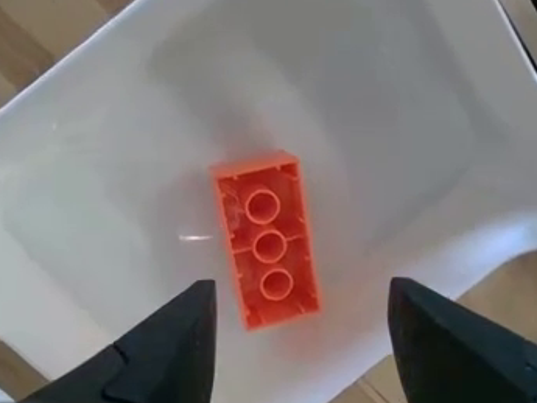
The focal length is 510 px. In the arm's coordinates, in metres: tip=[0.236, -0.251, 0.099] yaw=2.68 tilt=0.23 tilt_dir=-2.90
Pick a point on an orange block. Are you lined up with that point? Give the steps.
Orange block: pixel (259, 182)
Spot straight below the gripper: (250, 215)
Offset right in the image ≈ 0.004 m
Offset up in the image ≈ 0.012 m
Image right, in the arm's axes = (cos(yaw), sin(yaw)) = (cos(2.68), sin(2.68)) = (-0.895, 0.445)
Image up, in the arm's axes = (-sin(yaw), cos(yaw)) = (-0.445, -0.895)
Move = offset right × image right + offset up × image up = 0.004 × (-0.895, 0.445) + 0.012 × (-0.445, -0.895) = (-0.009, -0.009) m
Target = tip + move = (0.236, -0.251) + (-0.009, -0.009) = (0.227, -0.260) m
Distance to move = √((-0.009)² + (-0.009)²) = 0.013 m
Lined up (within 0.02 m)? 0.013 < 0.02, so yes
